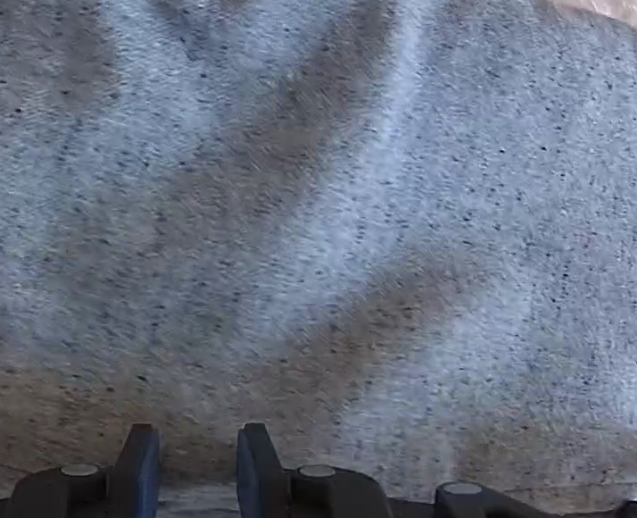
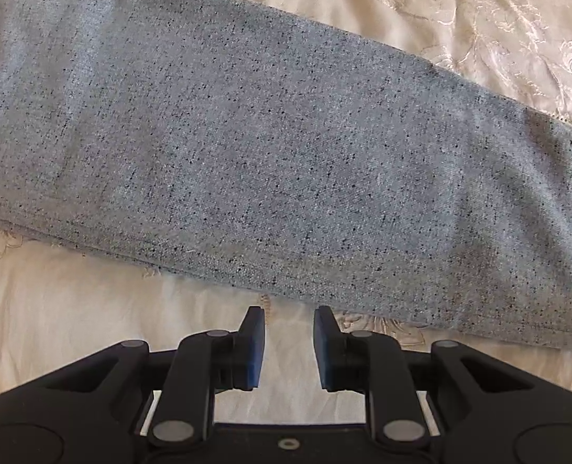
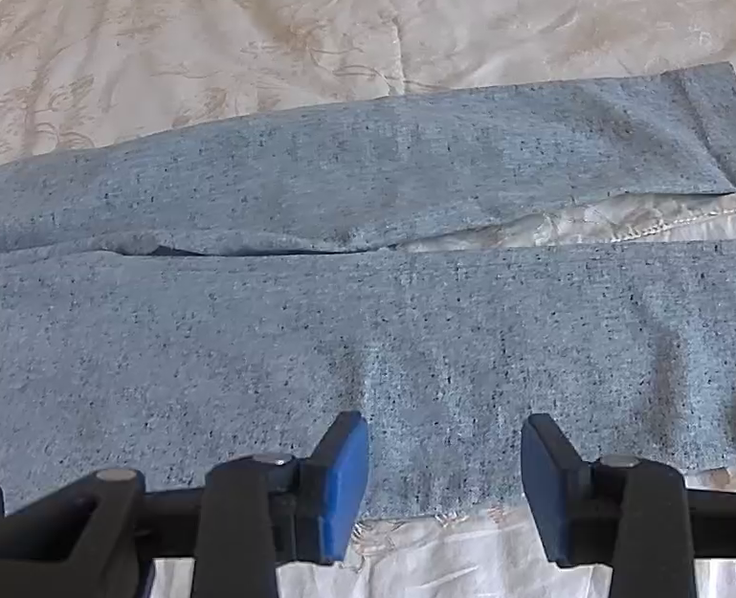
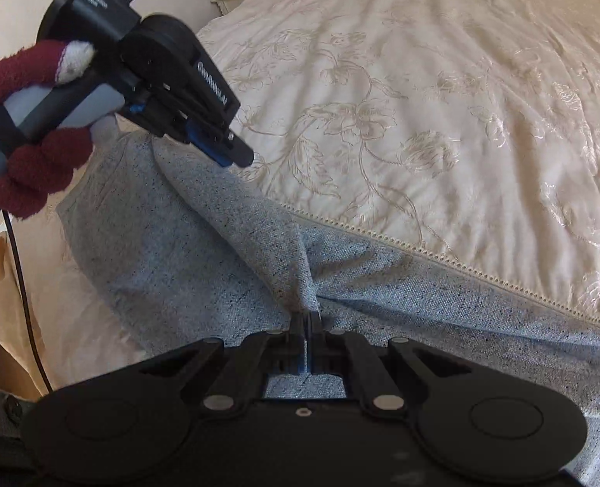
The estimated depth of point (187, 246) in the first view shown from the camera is 7.0 in.
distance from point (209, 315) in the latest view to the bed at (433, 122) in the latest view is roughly 10.6 in
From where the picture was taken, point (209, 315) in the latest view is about 7.1 in away.
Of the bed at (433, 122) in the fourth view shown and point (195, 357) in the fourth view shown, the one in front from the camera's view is point (195, 357) in the fourth view shown.
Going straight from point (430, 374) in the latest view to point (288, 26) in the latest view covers 24.6 in.
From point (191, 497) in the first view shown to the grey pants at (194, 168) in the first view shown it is 3.5 in.
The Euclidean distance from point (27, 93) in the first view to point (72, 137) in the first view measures 0.7 in.
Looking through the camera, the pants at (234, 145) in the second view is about 8.8 in away.
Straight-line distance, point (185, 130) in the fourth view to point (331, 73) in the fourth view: 9.5 in.
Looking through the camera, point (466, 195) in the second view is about 8.5 in away.
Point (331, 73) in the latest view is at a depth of 13.3 in.
